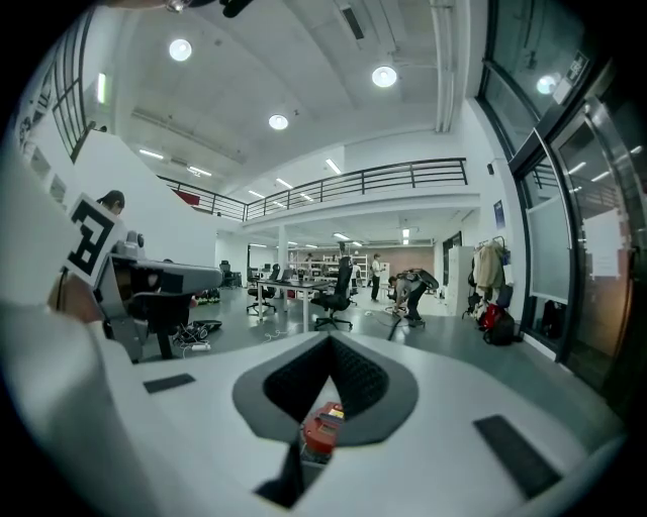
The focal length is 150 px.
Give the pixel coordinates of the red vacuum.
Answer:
(324,428)

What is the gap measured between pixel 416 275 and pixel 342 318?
170.4cm

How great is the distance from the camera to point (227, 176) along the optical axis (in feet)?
22.026

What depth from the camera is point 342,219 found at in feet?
14.052

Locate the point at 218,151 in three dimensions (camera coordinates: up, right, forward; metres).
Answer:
(4.377, -4.624, 4.868)

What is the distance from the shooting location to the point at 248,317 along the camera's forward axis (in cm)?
278.9

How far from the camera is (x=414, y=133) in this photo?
3295mm

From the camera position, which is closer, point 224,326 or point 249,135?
point 224,326

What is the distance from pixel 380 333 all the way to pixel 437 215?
11.181 ft

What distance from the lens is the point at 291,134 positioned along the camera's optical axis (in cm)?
432.0

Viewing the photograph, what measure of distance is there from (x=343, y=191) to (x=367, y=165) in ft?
3.476

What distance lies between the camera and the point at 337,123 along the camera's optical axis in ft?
12.178

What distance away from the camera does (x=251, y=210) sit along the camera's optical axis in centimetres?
636.2

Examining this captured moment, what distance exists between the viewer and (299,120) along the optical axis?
3.891 meters

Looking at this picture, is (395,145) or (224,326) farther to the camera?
(395,145)

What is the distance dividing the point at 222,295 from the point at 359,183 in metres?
5.514

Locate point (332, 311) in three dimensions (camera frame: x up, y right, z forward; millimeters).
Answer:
(-957, 61, 2505)

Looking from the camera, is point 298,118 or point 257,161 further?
point 257,161
